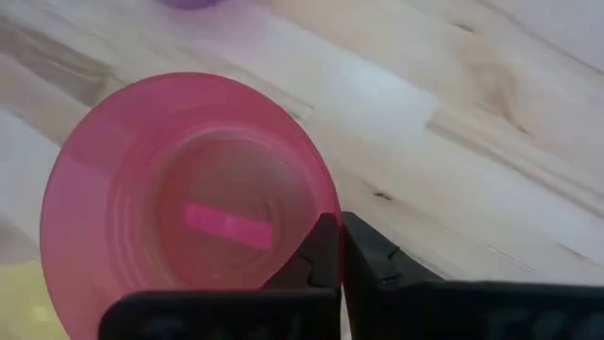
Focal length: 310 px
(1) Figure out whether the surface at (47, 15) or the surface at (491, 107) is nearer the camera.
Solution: The surface at (491, 107)
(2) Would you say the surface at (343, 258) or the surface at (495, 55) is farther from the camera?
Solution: The surface at (495, 55)
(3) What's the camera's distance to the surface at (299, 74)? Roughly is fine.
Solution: About 21 centimeters
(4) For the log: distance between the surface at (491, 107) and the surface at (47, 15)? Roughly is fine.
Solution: About 35 centimeters
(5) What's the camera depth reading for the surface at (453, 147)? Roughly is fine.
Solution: About 20 centimeters
